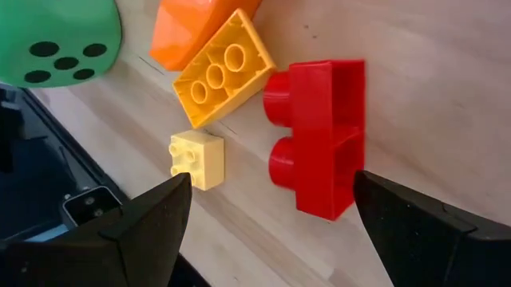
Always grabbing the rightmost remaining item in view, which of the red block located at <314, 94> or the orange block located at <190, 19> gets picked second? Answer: The orange block.
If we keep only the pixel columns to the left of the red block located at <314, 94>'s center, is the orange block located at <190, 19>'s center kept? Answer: Yes.
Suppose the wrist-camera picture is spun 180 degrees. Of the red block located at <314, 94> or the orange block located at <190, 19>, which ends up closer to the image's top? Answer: The red block.
